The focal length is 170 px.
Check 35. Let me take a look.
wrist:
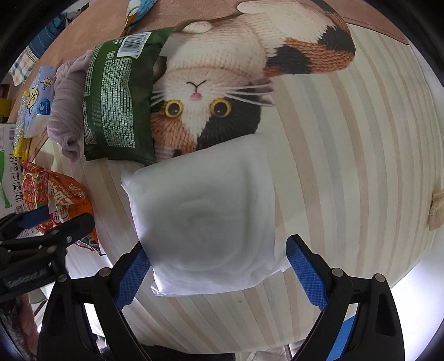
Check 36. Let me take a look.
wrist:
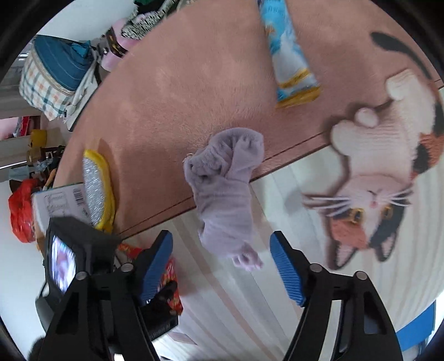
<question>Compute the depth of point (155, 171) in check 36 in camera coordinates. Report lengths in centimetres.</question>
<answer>About 17.5 cm</answer>
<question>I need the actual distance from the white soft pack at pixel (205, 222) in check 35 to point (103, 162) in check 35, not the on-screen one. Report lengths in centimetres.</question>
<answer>About 9.6 cm</answer>
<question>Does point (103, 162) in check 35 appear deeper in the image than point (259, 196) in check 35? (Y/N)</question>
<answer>Y</answer>
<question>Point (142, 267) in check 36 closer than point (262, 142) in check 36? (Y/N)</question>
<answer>Y</answer>
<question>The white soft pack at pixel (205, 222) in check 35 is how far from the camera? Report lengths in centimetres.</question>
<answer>About 8.5 cm</answer>
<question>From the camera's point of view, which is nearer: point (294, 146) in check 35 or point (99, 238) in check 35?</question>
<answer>Point (294, 146) in check 35</answer>
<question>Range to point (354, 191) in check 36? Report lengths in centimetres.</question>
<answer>About 11.5 cm</answer>
